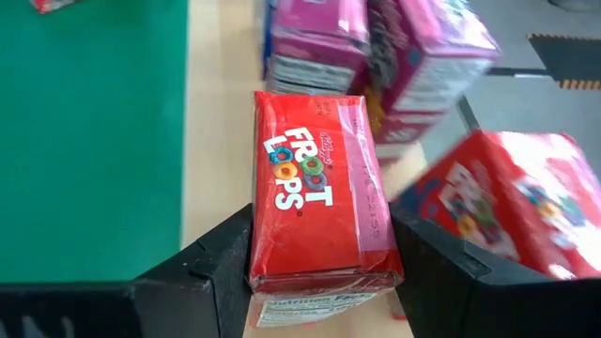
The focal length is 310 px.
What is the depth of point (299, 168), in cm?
9.8
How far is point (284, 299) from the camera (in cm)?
9.3
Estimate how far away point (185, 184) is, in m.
0.217
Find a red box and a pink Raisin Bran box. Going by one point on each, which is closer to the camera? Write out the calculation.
Red box: pixel (510, 192), depth ~ 11.0 cm
Pink Raisin Bran box: pixel (320, 34), depth ~ 13.0 cm
Comparison: 11.0 < 13.0
Closer: red box
